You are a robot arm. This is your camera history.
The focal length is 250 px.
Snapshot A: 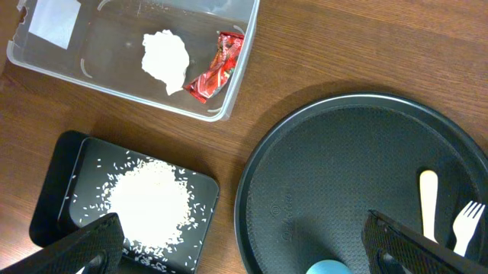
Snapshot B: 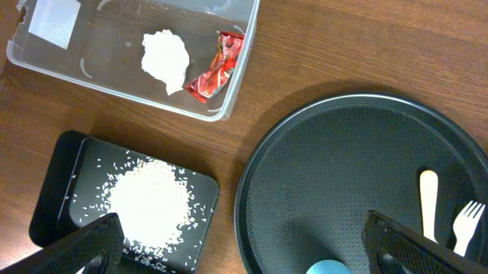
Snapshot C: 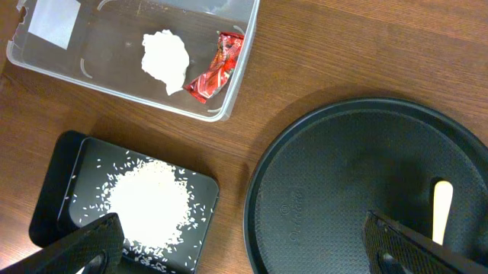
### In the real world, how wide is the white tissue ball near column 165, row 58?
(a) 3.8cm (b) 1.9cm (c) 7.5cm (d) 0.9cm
(c) 7.5cm

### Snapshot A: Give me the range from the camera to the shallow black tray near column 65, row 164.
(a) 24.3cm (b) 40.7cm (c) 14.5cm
(b) 40.7cm

